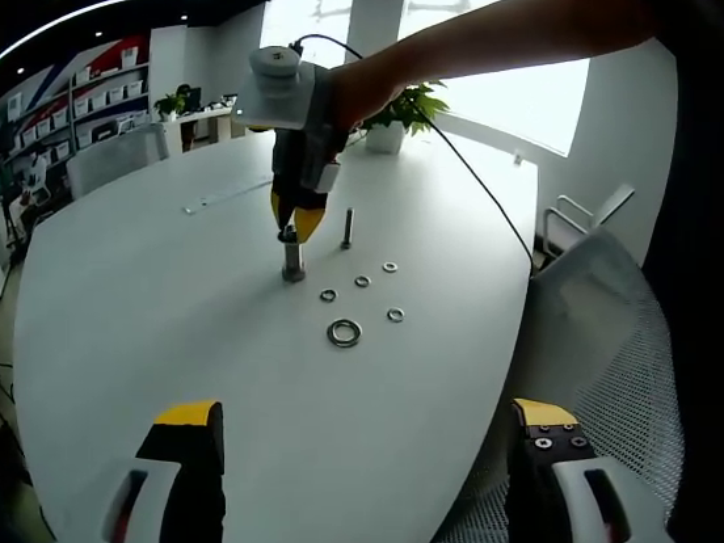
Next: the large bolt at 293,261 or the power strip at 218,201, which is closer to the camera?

the large bolt

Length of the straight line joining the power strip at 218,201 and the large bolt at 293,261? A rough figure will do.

312 millimeters

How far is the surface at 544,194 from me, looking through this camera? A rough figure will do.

2036 millimeters

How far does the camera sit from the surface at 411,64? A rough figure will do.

207 millimeters

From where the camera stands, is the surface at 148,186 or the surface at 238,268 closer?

the surface at 238,268

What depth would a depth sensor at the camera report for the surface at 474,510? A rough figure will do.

141 millimeters

